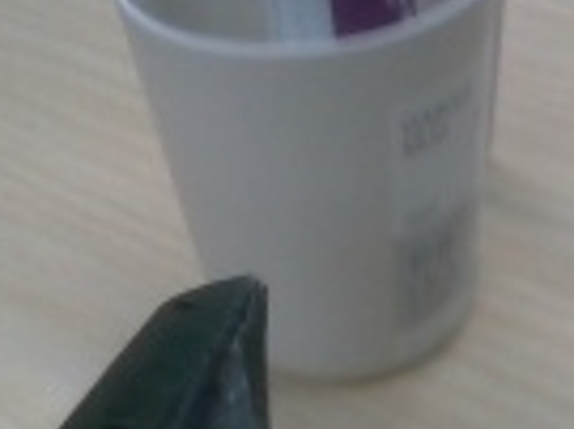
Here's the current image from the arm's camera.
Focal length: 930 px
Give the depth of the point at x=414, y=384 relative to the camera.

0.224 m.

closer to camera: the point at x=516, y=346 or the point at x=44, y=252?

The point at x=516, y=346.

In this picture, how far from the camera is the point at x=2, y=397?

0.238 m.

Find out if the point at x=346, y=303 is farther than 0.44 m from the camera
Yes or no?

No.

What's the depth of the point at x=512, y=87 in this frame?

0.315 m.

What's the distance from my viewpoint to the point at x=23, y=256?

0.278 m.

